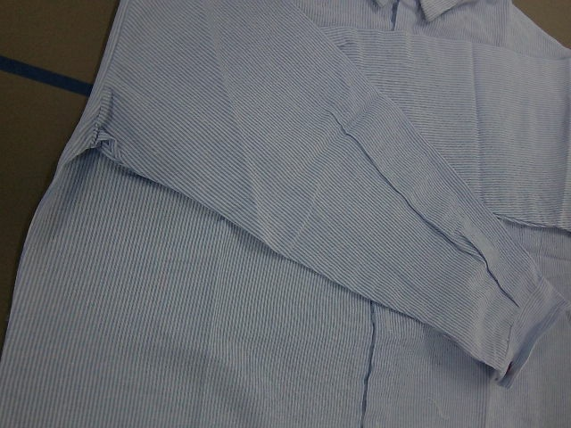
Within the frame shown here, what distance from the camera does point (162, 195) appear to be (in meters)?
0.307

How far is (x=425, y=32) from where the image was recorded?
0.420m

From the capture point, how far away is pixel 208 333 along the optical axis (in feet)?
0.995

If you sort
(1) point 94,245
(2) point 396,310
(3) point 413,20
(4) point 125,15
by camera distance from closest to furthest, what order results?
(1) point 94,245 → (4) point 125,15 → (2) point 396,310 → (3) point 413,20

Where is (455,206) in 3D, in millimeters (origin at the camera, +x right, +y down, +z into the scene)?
(161, -10, 394)

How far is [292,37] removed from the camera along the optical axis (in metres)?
0.364

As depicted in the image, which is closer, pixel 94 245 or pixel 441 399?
pixel 94 245

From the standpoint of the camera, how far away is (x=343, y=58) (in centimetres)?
37.9

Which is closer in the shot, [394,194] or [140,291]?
[140,291]

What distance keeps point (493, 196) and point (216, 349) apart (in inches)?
11.97

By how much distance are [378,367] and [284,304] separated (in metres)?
0.099

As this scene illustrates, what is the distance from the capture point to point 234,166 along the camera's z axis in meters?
0.328

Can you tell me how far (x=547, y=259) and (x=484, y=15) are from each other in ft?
0.892

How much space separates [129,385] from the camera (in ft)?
0.925

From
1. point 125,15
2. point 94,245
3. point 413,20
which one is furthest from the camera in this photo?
point 413,20

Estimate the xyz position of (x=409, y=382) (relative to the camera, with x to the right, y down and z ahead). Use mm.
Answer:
(105, 141, 354)

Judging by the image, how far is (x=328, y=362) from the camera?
332 mm

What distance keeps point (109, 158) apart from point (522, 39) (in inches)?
18.09

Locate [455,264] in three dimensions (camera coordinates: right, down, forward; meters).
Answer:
(0.156, 0.044, 0.381)

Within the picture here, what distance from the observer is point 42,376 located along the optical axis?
10.45 inches

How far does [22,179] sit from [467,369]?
39.4cm

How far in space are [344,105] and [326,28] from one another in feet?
0.244

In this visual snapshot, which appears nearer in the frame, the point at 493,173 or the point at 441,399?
the point at 441,399
